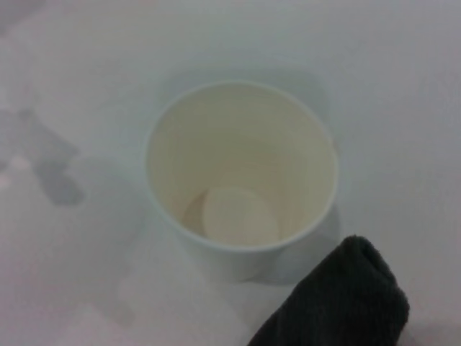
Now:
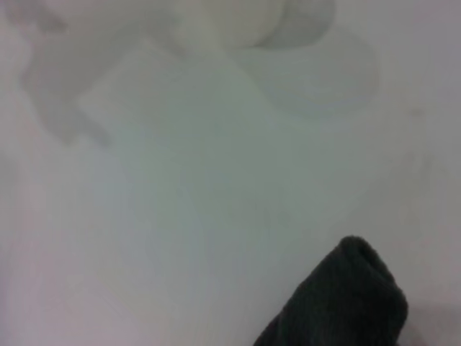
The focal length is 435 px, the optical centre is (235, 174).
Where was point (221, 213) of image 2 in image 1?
out of view
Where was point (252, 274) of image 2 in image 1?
out of view
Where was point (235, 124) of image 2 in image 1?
out of view
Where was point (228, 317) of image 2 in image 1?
out of view
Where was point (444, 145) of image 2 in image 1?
out of view
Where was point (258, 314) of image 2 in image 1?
out of view
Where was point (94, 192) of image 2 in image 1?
out of view
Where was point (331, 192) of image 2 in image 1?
out of view
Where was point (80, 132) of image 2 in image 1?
out of view
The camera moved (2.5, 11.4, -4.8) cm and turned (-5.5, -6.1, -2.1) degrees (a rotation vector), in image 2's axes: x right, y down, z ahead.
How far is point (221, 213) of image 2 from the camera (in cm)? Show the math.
Match in image 1: out of view, so can't triangulate
Estimated depth: about 24.7 cm
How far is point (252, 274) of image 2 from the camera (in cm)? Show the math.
Match in image 1: out of view, so can't triangulate
Estimated depth: about 23.2 cm
